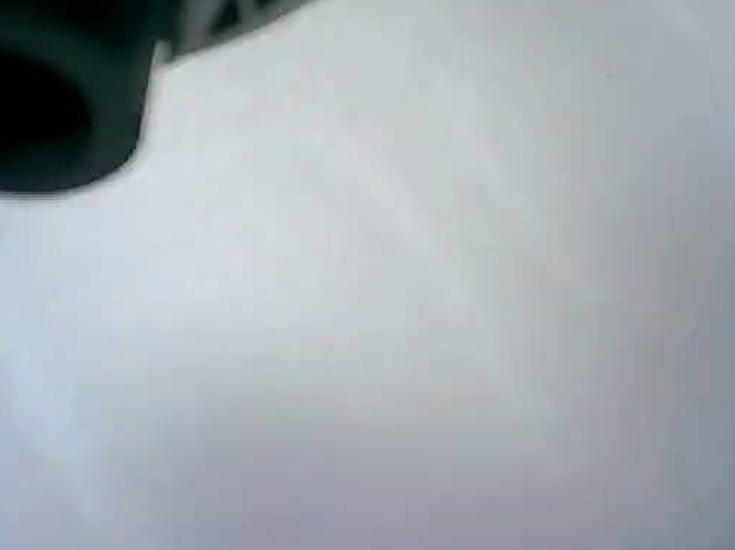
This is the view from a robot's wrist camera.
Give me the depth of point (350, 395). Measure in inches.
9.3 in
What's the distance to point (656, 208) from the camera position? Measure in inches.
7.4 in
Could you estimate how far point (702, 154) is from the camera? Measure in inches.
7.1 in
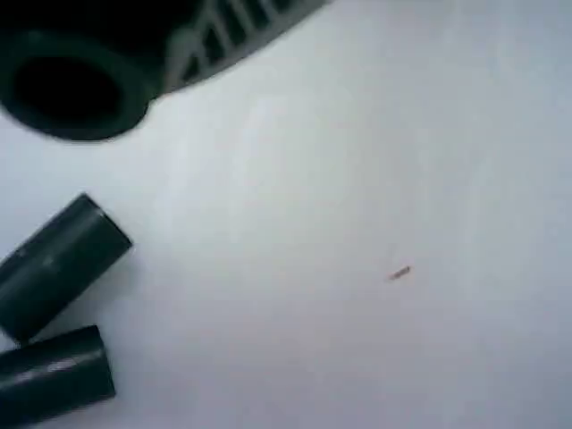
Give me the depth of point (14, 228). Measure in inches.
10.0 in
What's the distance to point (197, 301) from the camera position? Measure in inches.
9.9 in
Could you estimate how far point (464, 120) is from the camera? Measure in inches.
9.6 in
